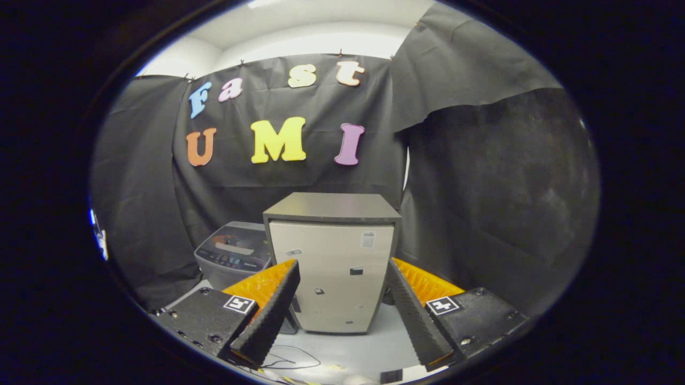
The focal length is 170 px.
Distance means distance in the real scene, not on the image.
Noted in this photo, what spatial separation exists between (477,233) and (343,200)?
1.662 feet

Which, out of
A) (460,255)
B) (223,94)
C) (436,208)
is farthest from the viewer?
(223,94)

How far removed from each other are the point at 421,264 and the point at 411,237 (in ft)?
0.64

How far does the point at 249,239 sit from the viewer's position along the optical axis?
704 mm

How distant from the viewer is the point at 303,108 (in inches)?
36.57

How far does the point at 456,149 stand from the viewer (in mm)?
542

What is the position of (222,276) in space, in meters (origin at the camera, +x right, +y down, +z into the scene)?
(-0.482, 0.364, 0.451)

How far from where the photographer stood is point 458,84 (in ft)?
1.18

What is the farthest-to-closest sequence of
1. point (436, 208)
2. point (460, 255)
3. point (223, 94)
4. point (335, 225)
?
point (223, 94) → point (436, 208) → point (460, 255) → point (335, 225)

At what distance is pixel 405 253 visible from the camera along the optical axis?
0.94 metres

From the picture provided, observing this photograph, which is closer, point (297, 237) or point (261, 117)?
point (297, 237)

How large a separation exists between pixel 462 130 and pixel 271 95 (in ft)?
3.65

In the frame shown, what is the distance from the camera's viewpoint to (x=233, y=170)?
968 millimetres

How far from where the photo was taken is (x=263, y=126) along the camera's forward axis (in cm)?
92.1

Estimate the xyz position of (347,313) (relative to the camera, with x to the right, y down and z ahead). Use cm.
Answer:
(-0.1, 58.1, 55.9)

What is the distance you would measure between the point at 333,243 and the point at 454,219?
1.597 ft

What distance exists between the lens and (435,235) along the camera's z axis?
2.369ft

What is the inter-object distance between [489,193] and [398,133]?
69.4 centimetres

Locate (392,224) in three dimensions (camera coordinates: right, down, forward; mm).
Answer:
(123, 96, 458)

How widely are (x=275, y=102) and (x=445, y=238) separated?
1295mm

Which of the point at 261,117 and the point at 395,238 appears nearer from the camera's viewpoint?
the point at 395,238

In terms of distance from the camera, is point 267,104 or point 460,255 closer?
point 460,255

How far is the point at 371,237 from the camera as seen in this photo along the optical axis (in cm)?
45.7
